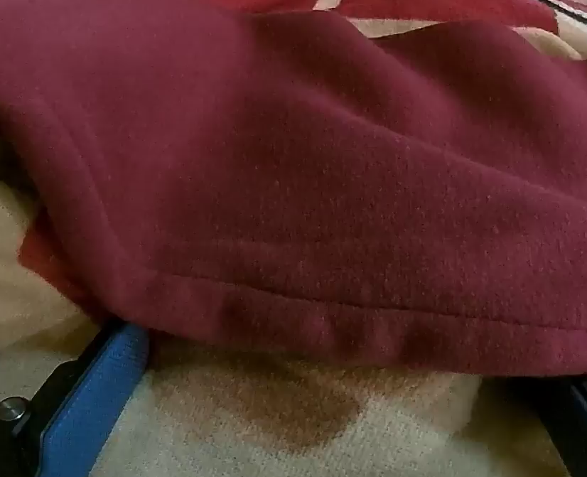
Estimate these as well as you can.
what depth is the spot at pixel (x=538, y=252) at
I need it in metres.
0.085 m.
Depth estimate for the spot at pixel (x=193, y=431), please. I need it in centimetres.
9.2 cm.
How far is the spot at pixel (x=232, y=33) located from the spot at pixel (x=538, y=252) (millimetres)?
124 mm.
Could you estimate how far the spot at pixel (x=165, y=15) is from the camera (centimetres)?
12.4 cm.
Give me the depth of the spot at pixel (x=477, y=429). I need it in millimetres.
83 mm.
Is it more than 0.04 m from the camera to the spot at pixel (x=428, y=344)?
Yes.
